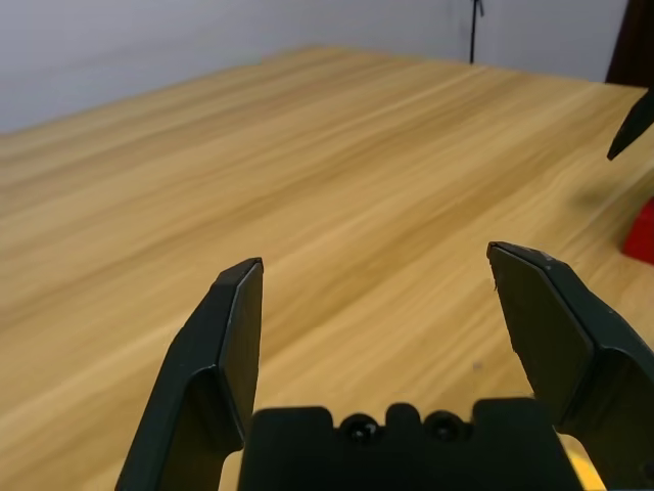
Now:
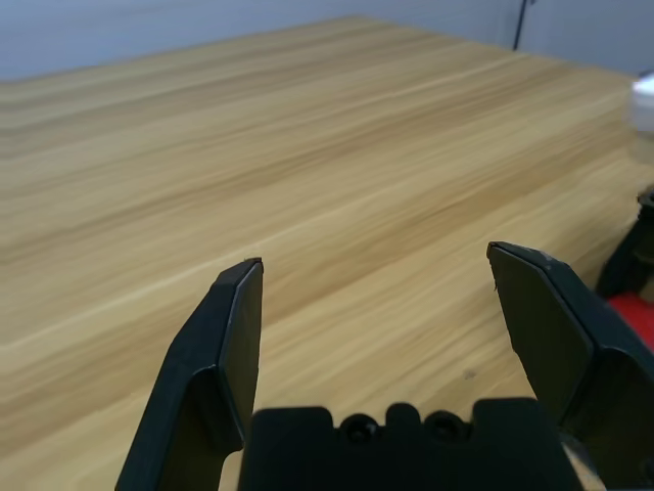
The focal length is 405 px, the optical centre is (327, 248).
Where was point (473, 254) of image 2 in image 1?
[465, 258]
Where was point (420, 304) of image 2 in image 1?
[423, 311]
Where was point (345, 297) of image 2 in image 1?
[352, 312]
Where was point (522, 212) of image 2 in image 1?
[503, 214]
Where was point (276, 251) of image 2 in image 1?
[281, 277]
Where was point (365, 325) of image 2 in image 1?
[375, 337]
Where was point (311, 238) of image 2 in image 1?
[311, 261]
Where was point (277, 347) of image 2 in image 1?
[295, 367]
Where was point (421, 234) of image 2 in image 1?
[414, 246]
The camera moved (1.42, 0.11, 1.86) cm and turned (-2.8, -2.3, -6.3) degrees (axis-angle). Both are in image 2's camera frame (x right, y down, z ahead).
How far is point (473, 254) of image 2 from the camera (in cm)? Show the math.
In image 1: (465, 258)
Lens distortion: small
Corrected for the turn = (465, 258) rotated by (2.8, 2.3, 6.3) degrees = (482, 254)
Parallax in x = 482 - 473 = 9 px, too small to triangulate
Depth ≈ 32.7 cm
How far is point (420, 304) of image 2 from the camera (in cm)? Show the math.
In image 1: (423, 311)
Lens distortion: small
Corrected for the turn = (423, 311) rotated by (2.8, 2.3, 6.3) degrees = (433, 302)
Parallax in x = 433 - 420 = 13 px
Pixels from centre = 433 - 327 = 106 px
Depth = (focal length · move right - pixels from centre · move ahead) / parallax = (405 · 1.42 - 106 · 1.86) / 13 = (575.1 - 197.16) / 13 = 377.94 / 13 = 29.1 cm
